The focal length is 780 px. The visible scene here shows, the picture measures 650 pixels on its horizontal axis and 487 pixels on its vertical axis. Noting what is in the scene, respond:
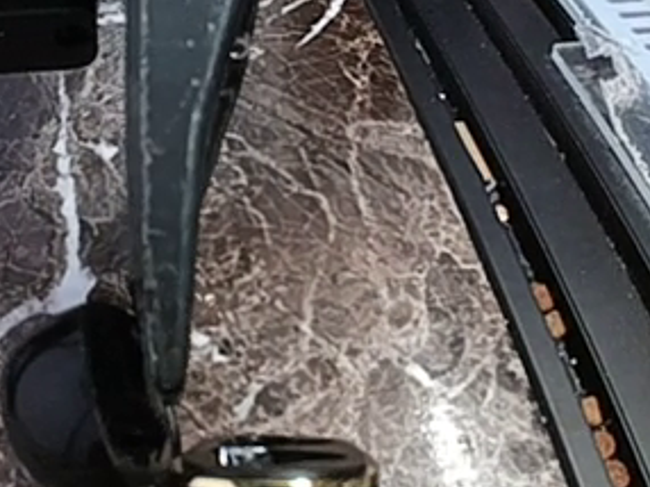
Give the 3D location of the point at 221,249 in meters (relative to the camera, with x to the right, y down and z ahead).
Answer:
(-0.029, 0.002, 0.215)

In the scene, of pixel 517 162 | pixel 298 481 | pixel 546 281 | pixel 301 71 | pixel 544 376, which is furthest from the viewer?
pixel 301 71

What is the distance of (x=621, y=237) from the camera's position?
0.744 ft

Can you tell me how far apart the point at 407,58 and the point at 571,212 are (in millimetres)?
86

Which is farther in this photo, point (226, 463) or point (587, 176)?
point (587, 176)

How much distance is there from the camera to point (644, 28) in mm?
287

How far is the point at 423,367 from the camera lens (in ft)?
0.631

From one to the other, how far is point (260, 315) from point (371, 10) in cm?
14.8

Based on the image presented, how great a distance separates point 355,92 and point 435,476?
0.138m

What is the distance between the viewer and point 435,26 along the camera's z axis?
28.8 centimetres

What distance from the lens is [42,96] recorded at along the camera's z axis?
0.258 m

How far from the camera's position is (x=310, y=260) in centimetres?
21.4

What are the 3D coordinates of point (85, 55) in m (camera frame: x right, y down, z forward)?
(-0.047, -0.037, 0.145)

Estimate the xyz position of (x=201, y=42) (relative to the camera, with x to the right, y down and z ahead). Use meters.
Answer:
(-0.015, -0.024, 0.090)

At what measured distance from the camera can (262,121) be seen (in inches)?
9.81

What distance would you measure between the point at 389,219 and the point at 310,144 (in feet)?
0.128

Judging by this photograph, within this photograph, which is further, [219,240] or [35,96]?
[35,96]

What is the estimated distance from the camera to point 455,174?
0.237m

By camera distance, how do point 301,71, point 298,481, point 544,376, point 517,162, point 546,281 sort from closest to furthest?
point 298,481
point 544,376
point 546,281
point 517,162
point 301,71

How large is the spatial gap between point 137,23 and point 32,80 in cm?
19.7

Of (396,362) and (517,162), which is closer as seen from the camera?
(396,362)

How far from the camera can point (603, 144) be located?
246 millimetres

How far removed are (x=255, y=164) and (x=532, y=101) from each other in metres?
0.106
